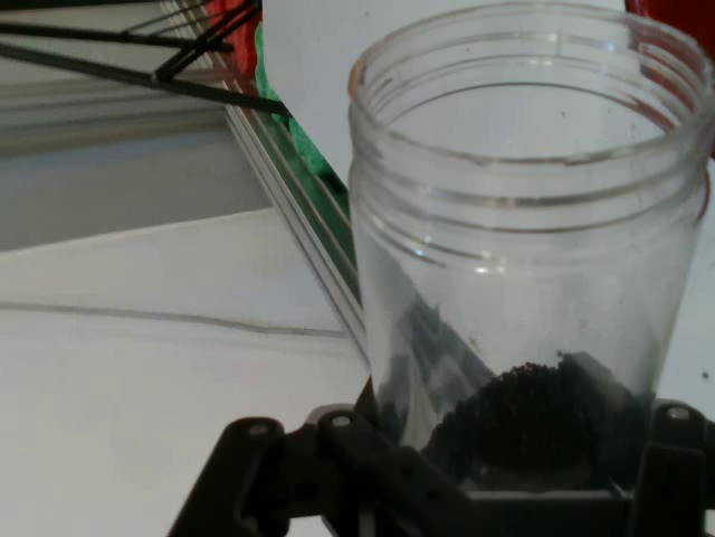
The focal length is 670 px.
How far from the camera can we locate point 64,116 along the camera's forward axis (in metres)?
1.023

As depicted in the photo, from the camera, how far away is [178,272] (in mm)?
825

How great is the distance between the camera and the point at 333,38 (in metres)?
0.590

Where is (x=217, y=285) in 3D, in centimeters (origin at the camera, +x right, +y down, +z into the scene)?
(-16.8, 2.0, 81.2)

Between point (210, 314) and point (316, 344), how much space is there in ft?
0.419

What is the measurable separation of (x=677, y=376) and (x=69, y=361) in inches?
23.81

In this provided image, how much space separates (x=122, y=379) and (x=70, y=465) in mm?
102

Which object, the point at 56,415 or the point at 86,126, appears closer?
the point at 56,415

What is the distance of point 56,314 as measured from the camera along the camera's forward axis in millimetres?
757

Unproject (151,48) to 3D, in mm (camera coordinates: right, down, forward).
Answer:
(-363, -389, 1201)

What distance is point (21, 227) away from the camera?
34.61 inches

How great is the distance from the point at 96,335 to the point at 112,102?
0.452m

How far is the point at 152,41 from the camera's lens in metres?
0.978

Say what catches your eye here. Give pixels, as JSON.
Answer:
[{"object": "jar", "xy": [525, 224]}]

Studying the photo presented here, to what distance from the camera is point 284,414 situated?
0.681 meters

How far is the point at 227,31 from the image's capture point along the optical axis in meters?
0.861

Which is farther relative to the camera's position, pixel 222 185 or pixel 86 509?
pixel 222 185

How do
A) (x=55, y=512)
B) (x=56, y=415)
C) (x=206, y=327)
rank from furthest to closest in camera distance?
(x=206, y=327) > (x=56, y=415) > (x=55, y=512)
